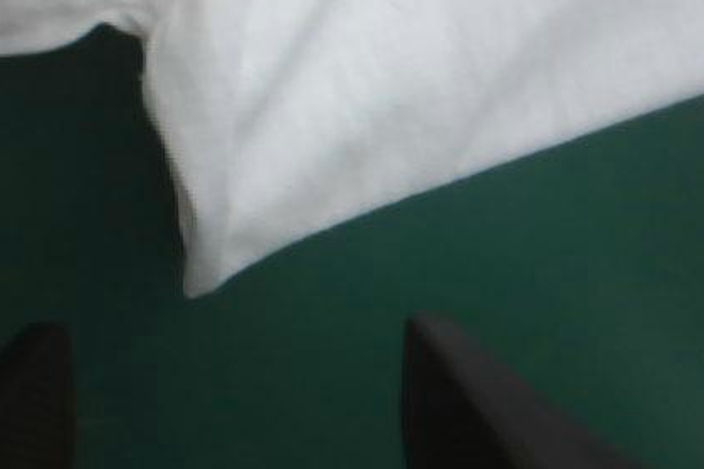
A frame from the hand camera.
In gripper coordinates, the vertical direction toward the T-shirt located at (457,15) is up.
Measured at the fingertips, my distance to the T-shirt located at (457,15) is 8.0 centimeters.
